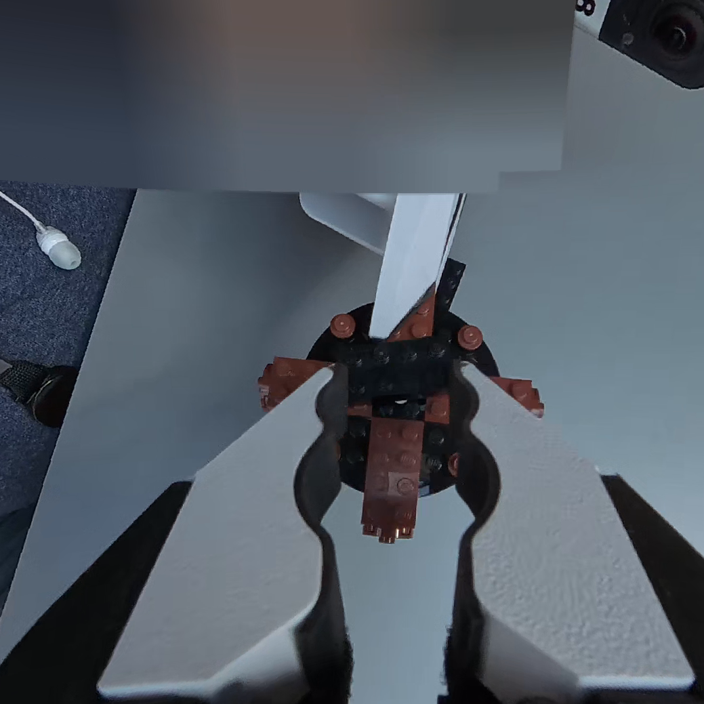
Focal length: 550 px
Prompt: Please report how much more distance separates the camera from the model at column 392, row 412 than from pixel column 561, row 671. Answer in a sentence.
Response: The model at column 392, row 412 is 103 mm farther back.

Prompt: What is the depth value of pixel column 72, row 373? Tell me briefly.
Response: Estimated at 284 mm.

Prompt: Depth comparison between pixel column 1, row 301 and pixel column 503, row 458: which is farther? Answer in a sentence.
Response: Pixel column 1, row 301 is farther.

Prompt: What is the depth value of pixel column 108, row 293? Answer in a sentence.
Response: Its depth is about 283 mm.

